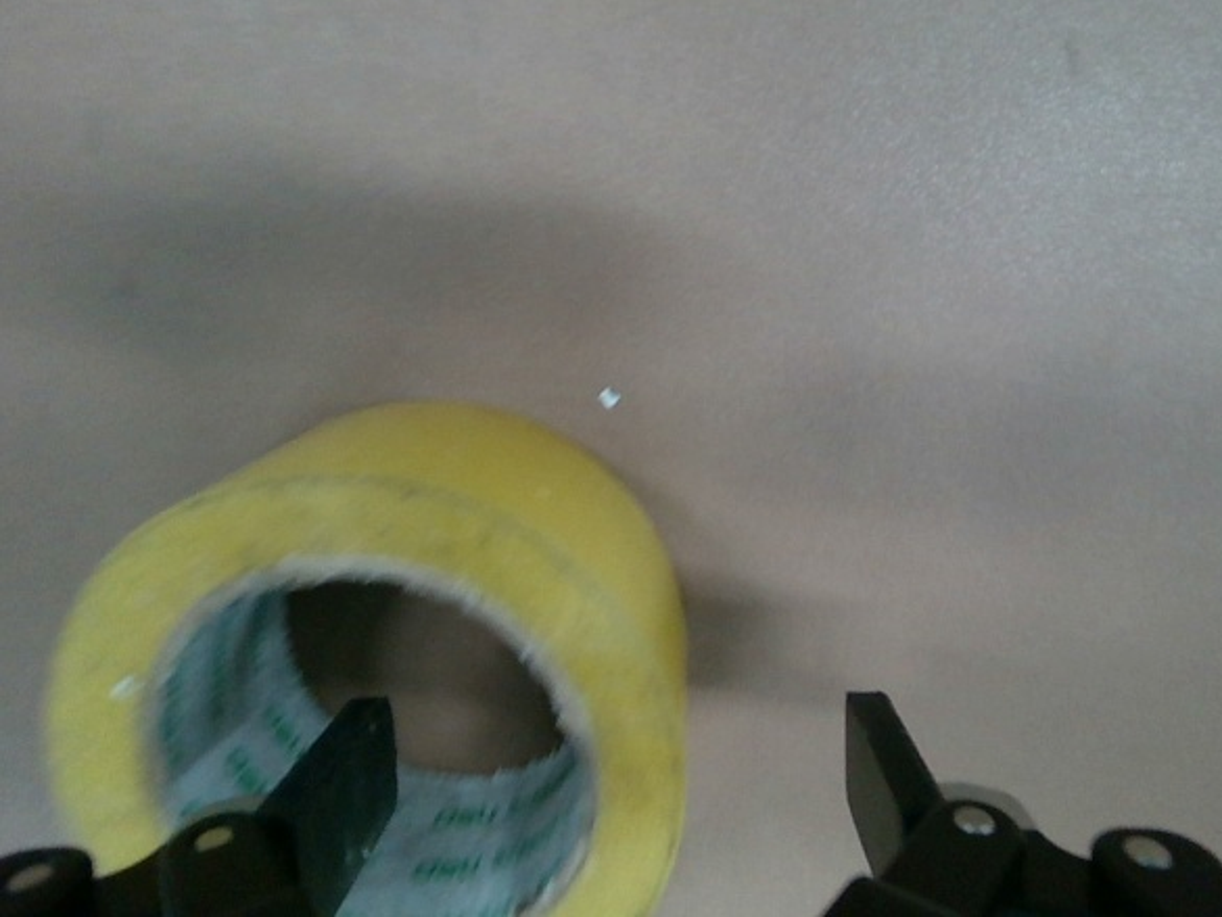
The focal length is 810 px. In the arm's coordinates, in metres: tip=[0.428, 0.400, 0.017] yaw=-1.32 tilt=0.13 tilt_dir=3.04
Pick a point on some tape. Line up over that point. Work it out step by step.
Tape: at (182, 709)
Going straight down, the gripper lands at: (620, 713)
Gap right in the image ≈ -0.071 m
Gap up in the image ≈ 0.017 m
Image right, in the arm's axes = (cos(yaw), sin(yaw)) = (cos(-1.32), sin(-1.32)) = (0.248, -0.969)
Image up, in the arm's axes = (-sin(yaw), cos(yaw)) = (0.969, 0.248)
Move = gap right * image right + gap up * image up = -0.071 * (0.248, -0.969) + 0.017 * (0.969, 0.248) = (-0.001, 0.073) m
Goal = tip + move = (0.428, 0.400) + (-0.001, 0.073) = (0.427, 0.473) m
Length of the move = sqrt((-0.001)^2 + 0.073^2) = 0.073 m
Lined up before the move (within 0.02 m)? 0.073 >= 0.02, so no
